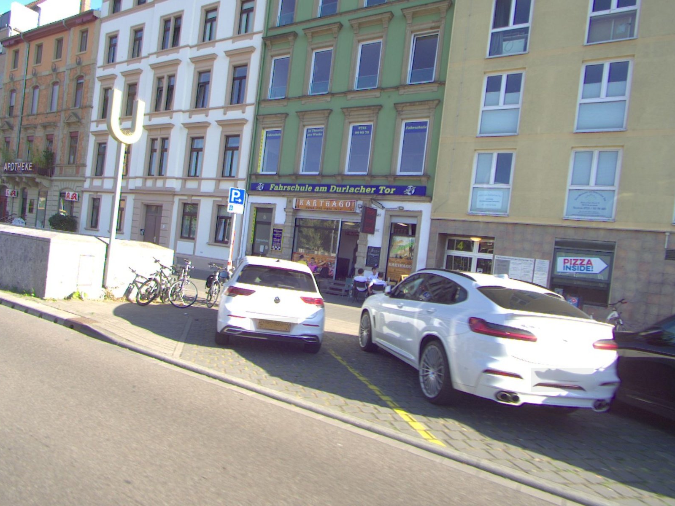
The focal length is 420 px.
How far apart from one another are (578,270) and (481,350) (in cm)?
1117

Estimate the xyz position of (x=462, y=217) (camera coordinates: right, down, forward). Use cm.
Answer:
(449, -121, 1526)

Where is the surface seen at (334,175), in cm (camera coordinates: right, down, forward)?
(-15, -323, 1810)

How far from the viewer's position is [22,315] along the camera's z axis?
23.4ft

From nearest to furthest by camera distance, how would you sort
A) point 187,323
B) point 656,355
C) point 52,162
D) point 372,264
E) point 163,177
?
point 656,355
point 187,323
point 372,264
point 163,177
point 52,162

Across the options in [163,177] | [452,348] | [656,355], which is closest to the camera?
[452,348]

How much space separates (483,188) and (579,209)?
10.0 feet

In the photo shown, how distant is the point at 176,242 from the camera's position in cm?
2257

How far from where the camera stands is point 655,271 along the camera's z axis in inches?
498

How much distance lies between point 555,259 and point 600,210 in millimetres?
1942

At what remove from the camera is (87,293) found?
881 centimetres

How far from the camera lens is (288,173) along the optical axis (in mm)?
19227

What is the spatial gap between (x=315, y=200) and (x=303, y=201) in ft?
2.13

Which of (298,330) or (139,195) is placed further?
(139,195)

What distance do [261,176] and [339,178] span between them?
4291mm

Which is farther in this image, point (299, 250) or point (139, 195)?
point (139, 195)

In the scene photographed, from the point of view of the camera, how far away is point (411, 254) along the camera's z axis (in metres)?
18.8

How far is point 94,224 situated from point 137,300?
840 inches

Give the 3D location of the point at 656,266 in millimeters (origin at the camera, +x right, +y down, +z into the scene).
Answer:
(9373, 393, 12646)

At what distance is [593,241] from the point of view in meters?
13.4

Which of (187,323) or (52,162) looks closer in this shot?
(187,323)

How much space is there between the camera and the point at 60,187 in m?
28.1

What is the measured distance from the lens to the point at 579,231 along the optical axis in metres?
13.6
